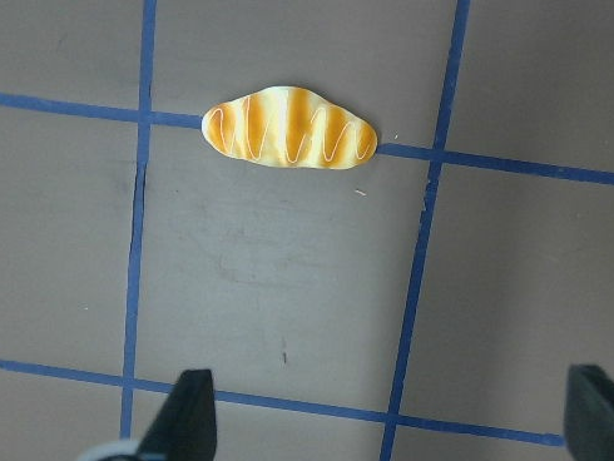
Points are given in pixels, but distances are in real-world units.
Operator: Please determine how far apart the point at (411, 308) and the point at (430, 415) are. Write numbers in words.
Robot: ten centimetres
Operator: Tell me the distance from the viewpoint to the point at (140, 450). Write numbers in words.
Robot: eleven centimetres
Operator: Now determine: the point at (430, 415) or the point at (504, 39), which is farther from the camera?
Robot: the point at (430, 415)
